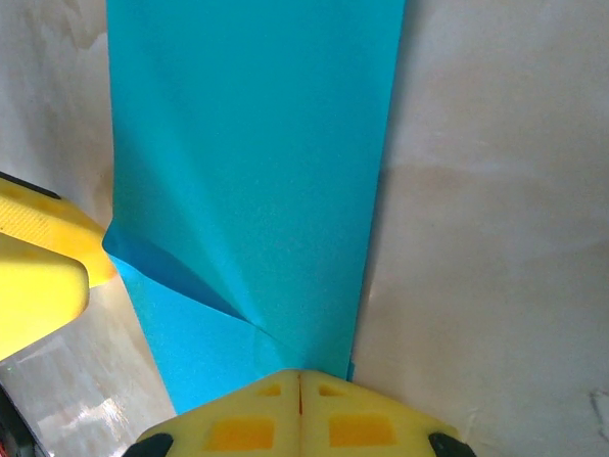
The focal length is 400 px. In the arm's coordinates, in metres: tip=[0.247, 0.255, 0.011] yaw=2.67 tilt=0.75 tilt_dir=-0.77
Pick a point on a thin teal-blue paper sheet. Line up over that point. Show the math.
Thin teal-blue paper sheet: pixel (251, 94)
Where the gripper would land: (304, 387)
Gap right in the picture ≈ -0.013 m
Gap up in the picture ≈ 0.066 m
Picture right, in the arm's axes = (cos(yaw), sin(yaw)) = (cos(2.67), sin(2.67)) = (-0.891, 0.454)
Picture up, in the arm's axes = (-sin(yaw), cos(yaw)) = (-0.454, -0.891)
Move = gap right × picture right + gap up × picture up = -0.013 × (-0.891, 0.454) + 0.066 × (-0.454, -0.891) = (-0.018, -0.065) m
Goal = tip + move = (0.247, 0.255) + (-0.018, -0.065) = (0.229, 0.190) m
Length of the move = √((-0.018)² + (-0.065)²) = 0.067 m
Already lined up (within 0.02 m)? 0.067 ≥ 0.02, so no
